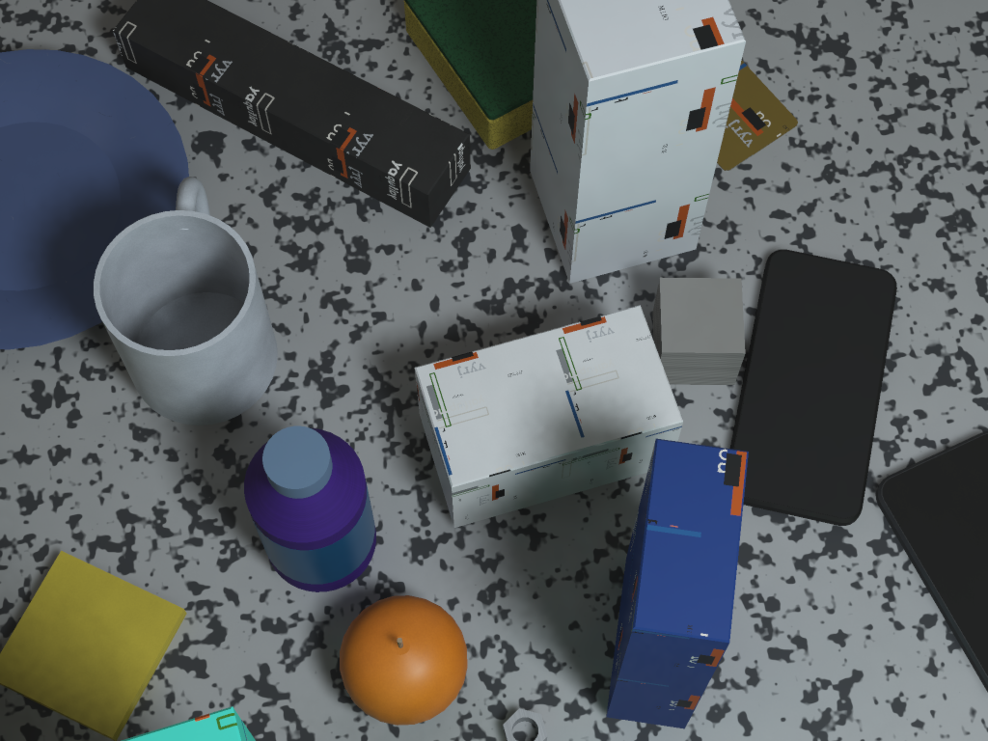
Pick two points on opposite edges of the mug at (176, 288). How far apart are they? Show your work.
True span ≈ 11.7 cm
Endpoints: (142, 219), (239, 414)
Span in the image = √((239 − 142)² + (414 − 219)²) = 218 px
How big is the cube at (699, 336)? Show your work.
True span ≈ 5.7 cm
Endpoints: (699, 278), (699, 384)
Span in the image = 384 − 278 = 106 px
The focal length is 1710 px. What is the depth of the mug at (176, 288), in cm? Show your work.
Depth = focal length × true span / span in the image = 1710 × 11.7 / 218 = 91.8 cm
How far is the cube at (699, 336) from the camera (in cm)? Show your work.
Depth = focal length × true span / span in the image = 1710 × 5.7 / 106 = 92.0 cm
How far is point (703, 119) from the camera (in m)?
0.81
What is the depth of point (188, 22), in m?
0.95
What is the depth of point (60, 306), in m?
0.91
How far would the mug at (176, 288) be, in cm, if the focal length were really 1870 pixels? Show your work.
Depth = focal length × true span / span in the image = 1870 × 11.7 / 218 = 100.4 cm
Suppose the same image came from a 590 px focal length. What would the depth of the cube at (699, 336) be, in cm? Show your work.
Depth = focal length × true span / span in the image = 590 × 5.7 / 106 = 31.7 cm
